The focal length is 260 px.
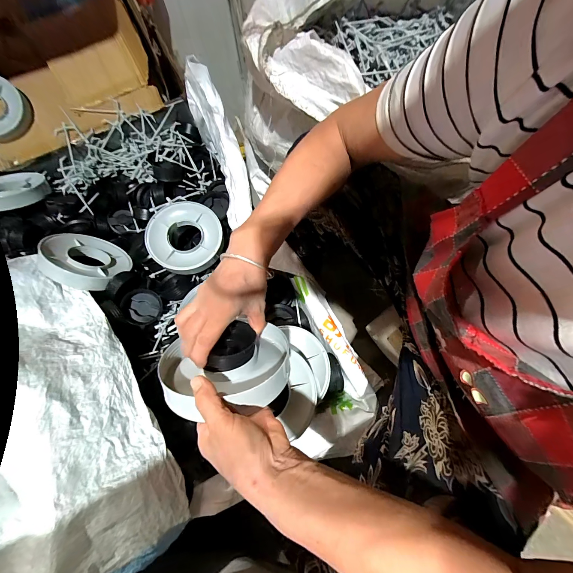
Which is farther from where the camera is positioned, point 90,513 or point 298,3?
point 298,3

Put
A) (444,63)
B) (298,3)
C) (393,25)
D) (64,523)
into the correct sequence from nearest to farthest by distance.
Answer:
(444,63) < (64,523) < (298,3) < (393,25)

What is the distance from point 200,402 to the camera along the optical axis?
24.5cm

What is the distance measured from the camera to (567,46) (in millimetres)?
135

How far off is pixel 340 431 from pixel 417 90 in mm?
457

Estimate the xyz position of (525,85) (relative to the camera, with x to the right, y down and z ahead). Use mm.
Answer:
(140, -118, 155)

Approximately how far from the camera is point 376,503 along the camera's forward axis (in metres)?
0.218

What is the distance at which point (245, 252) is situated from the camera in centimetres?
30.0

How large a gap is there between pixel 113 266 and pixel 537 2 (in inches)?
27.80

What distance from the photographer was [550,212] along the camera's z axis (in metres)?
0.165

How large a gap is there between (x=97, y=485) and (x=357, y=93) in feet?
2.038

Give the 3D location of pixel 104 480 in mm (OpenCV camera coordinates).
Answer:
(-232, 246, 336)

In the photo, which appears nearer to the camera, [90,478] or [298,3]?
[90,478]

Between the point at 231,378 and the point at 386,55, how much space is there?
2.421 ft

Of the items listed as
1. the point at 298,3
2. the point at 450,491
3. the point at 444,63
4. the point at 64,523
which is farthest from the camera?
the point at 298,3

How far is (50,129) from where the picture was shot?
74.2 cm

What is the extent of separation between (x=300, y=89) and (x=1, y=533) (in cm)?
66.9

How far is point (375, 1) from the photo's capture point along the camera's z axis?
0.619m

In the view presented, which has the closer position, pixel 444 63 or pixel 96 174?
pixel 444 63

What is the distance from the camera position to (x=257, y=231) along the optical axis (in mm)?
302

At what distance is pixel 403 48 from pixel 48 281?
2.955 ft

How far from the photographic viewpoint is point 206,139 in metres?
0.801

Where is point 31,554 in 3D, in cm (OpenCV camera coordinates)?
(-27.7, 29.2, 28.7)
